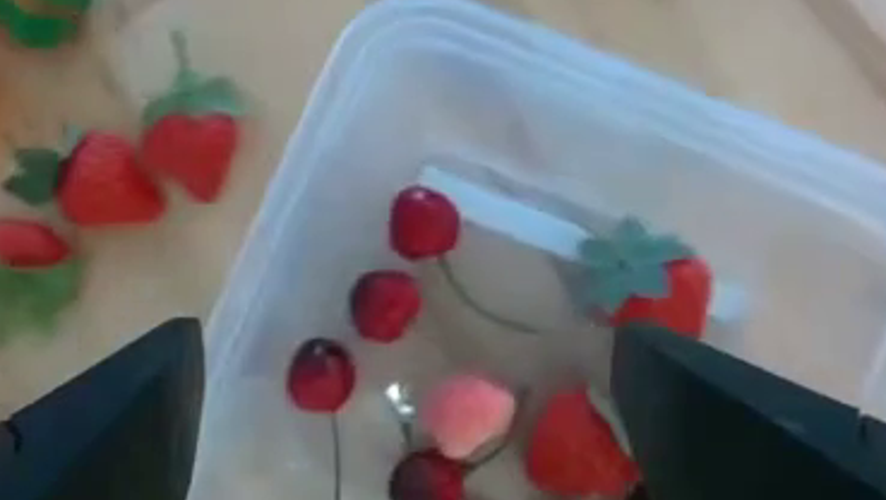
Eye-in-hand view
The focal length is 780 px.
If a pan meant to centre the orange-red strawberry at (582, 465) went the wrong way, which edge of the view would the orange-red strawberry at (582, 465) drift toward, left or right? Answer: Right
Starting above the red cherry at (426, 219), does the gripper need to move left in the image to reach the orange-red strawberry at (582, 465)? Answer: No
